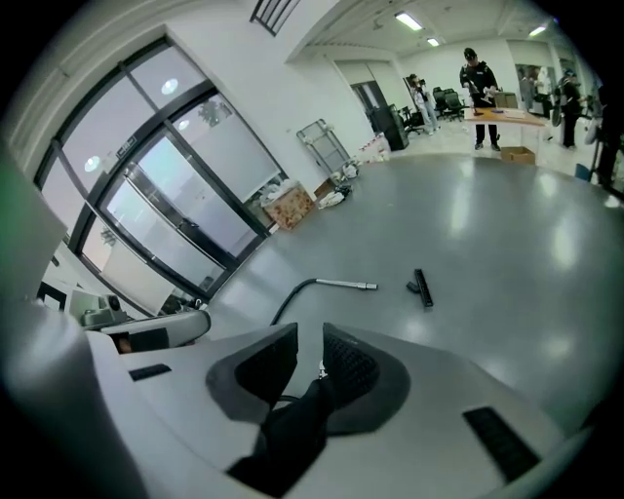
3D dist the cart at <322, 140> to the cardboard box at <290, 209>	4.5 ft.
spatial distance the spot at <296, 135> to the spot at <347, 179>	3.7 ft.
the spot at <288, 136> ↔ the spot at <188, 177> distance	5.4 ft.
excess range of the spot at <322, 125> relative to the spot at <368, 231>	2.7 ft.
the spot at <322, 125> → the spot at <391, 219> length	7.1 ft.
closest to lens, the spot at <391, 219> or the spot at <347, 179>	The spot at <391, 219>.
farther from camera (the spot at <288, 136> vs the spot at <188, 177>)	The spot at <288, 136>.
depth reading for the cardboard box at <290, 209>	7.1 ft.
